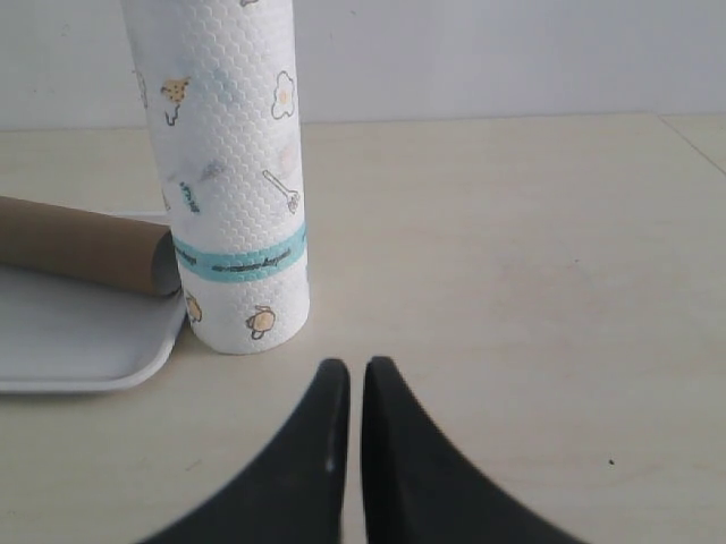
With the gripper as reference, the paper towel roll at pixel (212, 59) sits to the left.
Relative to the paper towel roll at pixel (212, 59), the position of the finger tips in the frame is lower.
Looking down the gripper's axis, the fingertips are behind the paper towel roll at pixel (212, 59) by 7 inches.
